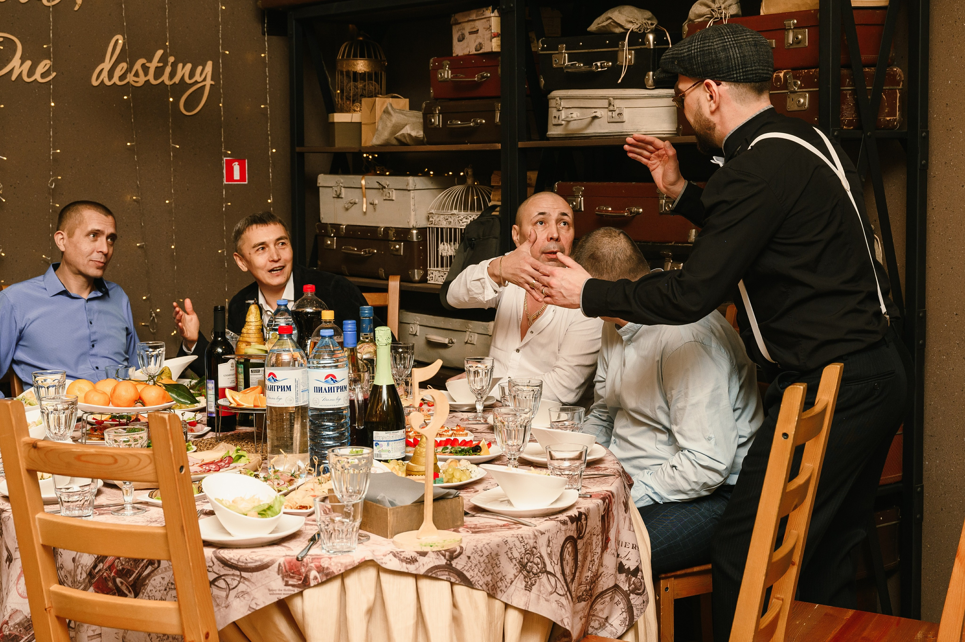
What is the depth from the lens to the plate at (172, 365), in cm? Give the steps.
Opposite edges: (131, 377), (197, 357)
Real size across the view ≈ 20.1 cm
Size in the image = √((197 - 131)² + (377 - 357)²) = 69 px
Focal length ≈ 1390 px
Depth = focal length · real size / size in the image = 1390 · 20.1 / 69 = 404.9 cm
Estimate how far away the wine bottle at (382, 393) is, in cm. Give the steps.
Opposite edges: (385, 326), (385, 459)
Real size across the view ≈ 30.4 cm
Size in the image = 459 - 326 = 133 px
Depth = focal length · real size / size in the image = 1390 · 30.4 / 133 = 317.7 cm
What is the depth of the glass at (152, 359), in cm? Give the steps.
Opposite edges: (151, 341), (151, 382)
Real size across the view ≈ 11.6 cm
Size in the image = 382 - 341 = 41 px
Depth = focal length · real size / size in the image = 1390 · 11.6 / 41 = 393.3 cm
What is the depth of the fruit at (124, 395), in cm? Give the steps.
Opposite edges: (110, 394), (139, 394)
Real size across the view ≈ 7.3 cm
Size in the image = 139 - 110 = 29 px
Depth = focal length · real size / size in the image = 1390 · 7.3 / 29 = 349.9 cm
